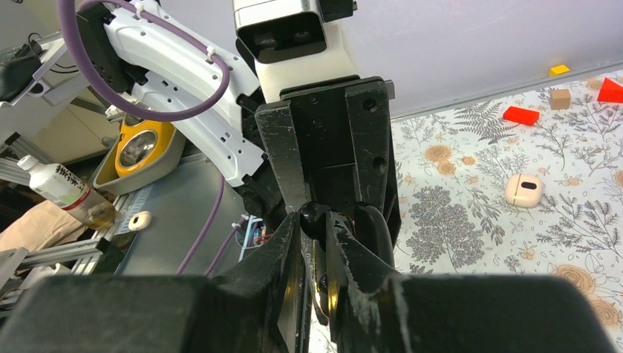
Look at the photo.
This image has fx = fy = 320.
Looking through the camera, the cream case at pixel (523,189) is about 18 inches away.
Looking through the camera, the spot at (486,146) is about 22 inches away.
Of the spot at (314,99) and the spot at (610,212), the one in front from the camera's view is the spot at (314,99).
A straight line from the cream case at pixel (523,189) to the spot at (263,118) would be 17 inches long.
In this image, the depth of the spot at (560,229) is roughly 17 inches.
The camera sees the spot at (368,85) at a depth of 7 inches.
Weighing the spot at (263,118) against the spot at (586,97) for camera distance, the nearer is the spot at (263,118).
